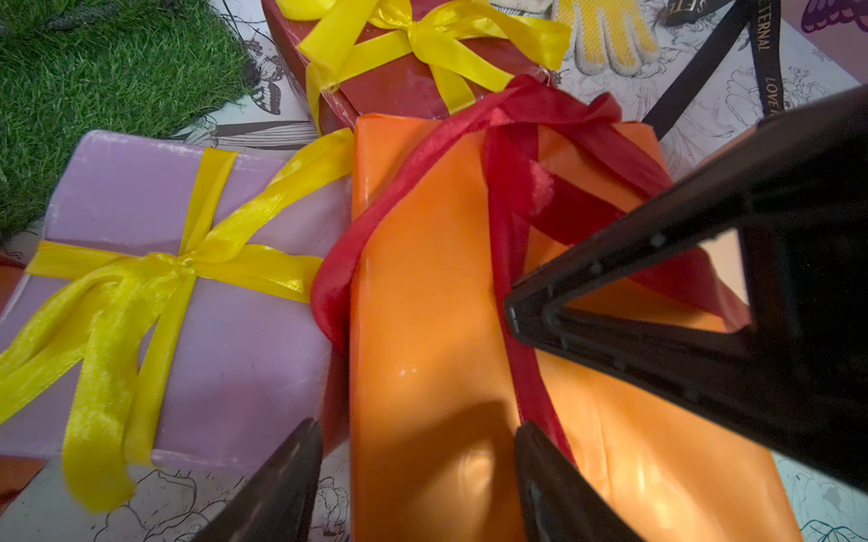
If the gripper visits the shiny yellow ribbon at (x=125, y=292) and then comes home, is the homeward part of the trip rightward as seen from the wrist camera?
Yes.
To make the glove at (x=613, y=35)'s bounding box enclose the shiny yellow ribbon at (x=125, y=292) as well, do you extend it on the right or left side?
Left.
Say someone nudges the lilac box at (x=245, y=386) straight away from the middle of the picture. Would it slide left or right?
Left.
